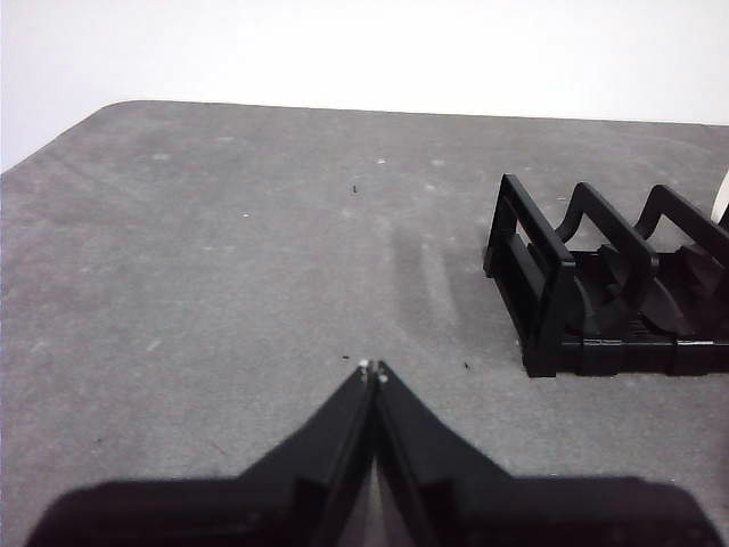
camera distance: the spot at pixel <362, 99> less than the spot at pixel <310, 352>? No.
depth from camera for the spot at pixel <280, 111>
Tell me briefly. About 71.8 centimetres.
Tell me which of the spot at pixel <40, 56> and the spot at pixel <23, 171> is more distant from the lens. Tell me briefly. The farther one is the spot at pixel <40, 56>.
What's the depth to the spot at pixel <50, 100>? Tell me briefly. I'd estimate 72.0 centimetres.
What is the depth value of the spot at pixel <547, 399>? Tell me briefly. 29.2 centimetres or so.
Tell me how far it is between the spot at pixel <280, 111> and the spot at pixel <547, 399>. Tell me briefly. I'd say 56.6 centimetres.
